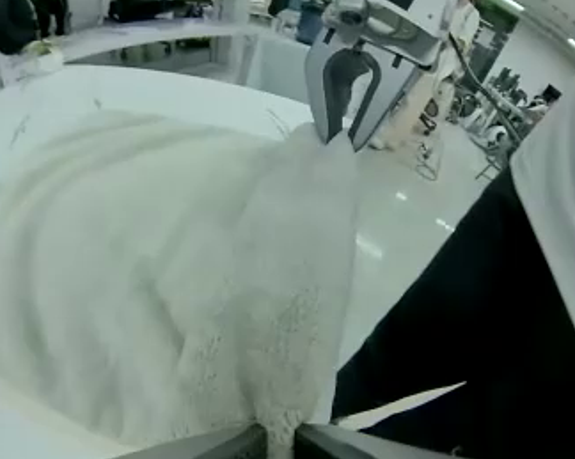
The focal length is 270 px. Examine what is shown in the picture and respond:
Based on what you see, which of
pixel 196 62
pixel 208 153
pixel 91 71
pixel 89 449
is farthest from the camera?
pixel 196 62

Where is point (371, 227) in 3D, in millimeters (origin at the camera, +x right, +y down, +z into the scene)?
(496, -20, 1571)

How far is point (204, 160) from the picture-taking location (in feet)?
0.85

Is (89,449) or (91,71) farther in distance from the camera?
(91,71)

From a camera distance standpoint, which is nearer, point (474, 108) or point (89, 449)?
point (89, 449)

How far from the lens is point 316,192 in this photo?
0.20 meters

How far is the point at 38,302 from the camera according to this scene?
4.91 inches

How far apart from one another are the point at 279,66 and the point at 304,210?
163.6cm

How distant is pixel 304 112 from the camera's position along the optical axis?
39.4 centimetres

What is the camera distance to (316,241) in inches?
6.43

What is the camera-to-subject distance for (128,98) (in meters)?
0.35

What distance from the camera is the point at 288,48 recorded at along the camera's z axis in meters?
1.44

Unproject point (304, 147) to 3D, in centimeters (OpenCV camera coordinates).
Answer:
(1.6, -7.6, 25.2)

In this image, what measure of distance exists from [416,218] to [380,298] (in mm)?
804

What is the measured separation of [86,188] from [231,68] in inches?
106.53

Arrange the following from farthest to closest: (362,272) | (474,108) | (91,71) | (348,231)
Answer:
(474,108) → (362,272) → (91,71) → (348,231)

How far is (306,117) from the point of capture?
1.248ft

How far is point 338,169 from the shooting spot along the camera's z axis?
0.22 m

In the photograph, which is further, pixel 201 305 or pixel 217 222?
pixel 217 222

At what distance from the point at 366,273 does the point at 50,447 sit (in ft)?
4.41

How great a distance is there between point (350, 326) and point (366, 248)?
0.50 metres

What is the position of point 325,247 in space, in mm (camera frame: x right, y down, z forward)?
(23, 10, 161)

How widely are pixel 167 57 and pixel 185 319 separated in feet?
8.90
